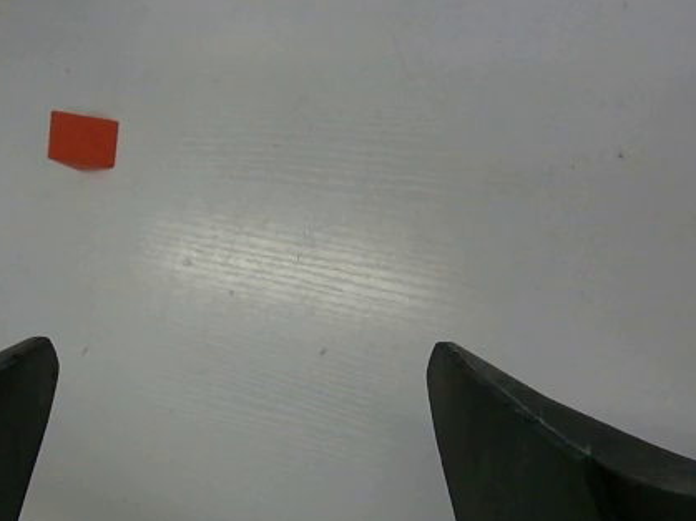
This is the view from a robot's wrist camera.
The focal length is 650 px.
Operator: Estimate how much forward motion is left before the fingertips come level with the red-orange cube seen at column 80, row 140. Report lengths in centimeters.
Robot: The along-axis distance from the fingertips to the red-orange cube seen at column 80, row 140 works out to 22.1 cm.
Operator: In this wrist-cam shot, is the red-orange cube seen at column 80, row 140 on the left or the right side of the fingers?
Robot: To grasp the red-orange cube seen at column 80, row 140, the jaws have to slide left.
